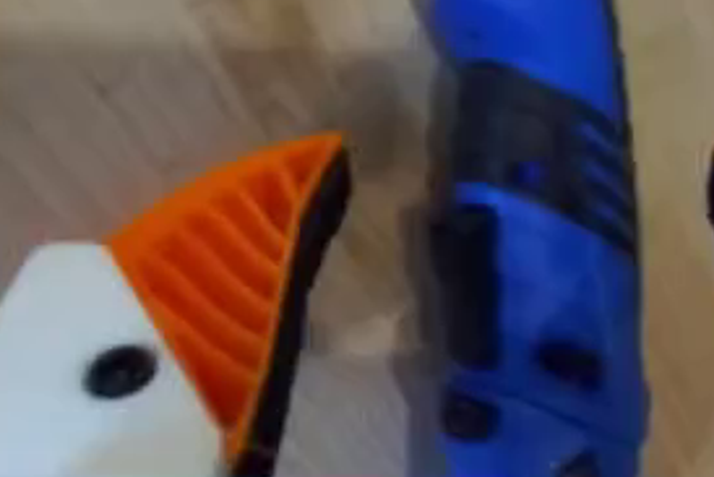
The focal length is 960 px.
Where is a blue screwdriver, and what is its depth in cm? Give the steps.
Position in the image: (527, 207)
Endpoints: (435, 290), (636, 281)
Apparent span = sqrt((636 - 435)^2 + (290 - 281)^2) = 201 px
Real span ≈ 4.4 cm
Distance from the camera = focal length * real span / apparent span = 960 * 4.4 / 201 = 21.0 cm
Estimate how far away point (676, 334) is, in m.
0.28
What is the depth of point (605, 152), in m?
0.21
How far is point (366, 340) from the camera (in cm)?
22.6
